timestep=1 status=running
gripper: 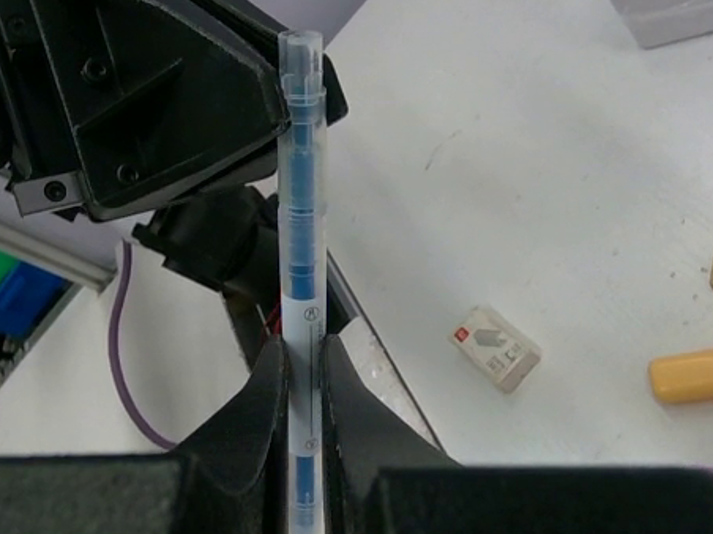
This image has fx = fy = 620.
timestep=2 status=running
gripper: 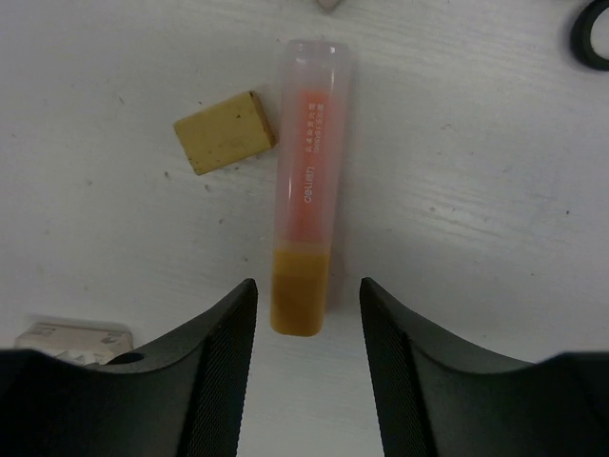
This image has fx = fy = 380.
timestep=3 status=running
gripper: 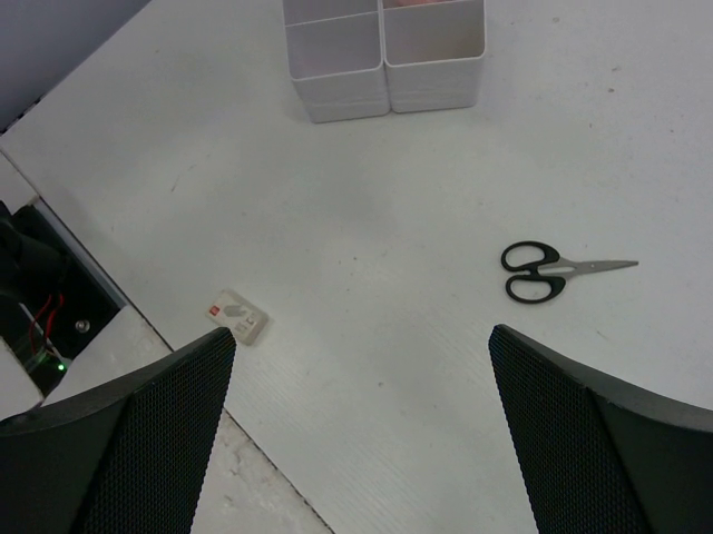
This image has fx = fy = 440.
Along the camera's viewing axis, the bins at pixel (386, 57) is 16.0 inches out.
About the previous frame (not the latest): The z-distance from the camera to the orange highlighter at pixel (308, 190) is 5.6 inches.
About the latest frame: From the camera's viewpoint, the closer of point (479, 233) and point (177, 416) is point (177, 416).
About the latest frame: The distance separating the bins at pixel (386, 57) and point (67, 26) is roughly 19.0 inches.
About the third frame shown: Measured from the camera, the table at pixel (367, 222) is 17.4 inches away.
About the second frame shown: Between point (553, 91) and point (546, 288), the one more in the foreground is point (553, 91).
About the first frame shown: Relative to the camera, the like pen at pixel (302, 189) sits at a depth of 4.8 inches.
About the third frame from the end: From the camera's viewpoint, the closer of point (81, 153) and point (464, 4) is point (81, 153).
